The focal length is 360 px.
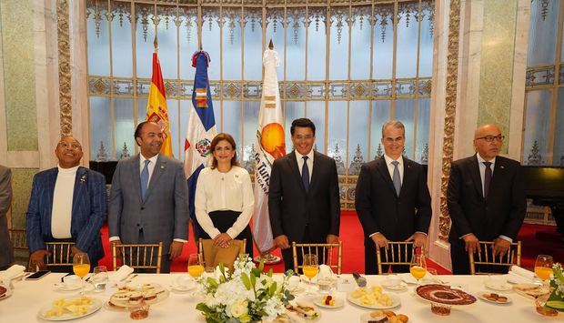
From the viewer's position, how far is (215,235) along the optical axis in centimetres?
288

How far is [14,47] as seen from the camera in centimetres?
399

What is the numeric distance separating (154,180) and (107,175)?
465 cm

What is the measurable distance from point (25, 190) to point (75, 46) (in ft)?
5.87

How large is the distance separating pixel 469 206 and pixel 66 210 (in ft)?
11.0

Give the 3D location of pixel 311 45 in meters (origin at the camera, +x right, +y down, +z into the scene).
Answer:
(0.71, -2.80, 8.71)

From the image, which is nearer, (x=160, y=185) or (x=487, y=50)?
(x=160, y=185)

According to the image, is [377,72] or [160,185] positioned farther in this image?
[377,72]

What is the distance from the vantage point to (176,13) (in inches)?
329

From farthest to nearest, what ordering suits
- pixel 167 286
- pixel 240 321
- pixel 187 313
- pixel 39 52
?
pixel 39 52 → pixel 167 286 → pixel 187 313 → pixel 240 321

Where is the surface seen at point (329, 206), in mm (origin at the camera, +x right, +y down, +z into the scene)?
(408, 388, 3094)

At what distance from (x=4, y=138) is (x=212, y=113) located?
239cm

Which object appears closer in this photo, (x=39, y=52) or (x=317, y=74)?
(x=39, y=52)

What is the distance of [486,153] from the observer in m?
2.98

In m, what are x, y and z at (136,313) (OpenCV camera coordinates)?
(-0.66, 0.69, 1.64)

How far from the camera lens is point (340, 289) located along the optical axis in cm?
196

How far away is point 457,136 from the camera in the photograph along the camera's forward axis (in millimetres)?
4277

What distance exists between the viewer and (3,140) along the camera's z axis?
4.05 metres

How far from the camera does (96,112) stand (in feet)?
26.6

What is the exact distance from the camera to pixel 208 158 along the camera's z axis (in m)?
4.92

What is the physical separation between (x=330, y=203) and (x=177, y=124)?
6.36 metres

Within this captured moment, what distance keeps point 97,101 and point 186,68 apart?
2.08 m

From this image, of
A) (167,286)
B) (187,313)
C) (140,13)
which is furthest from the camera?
(140,13)
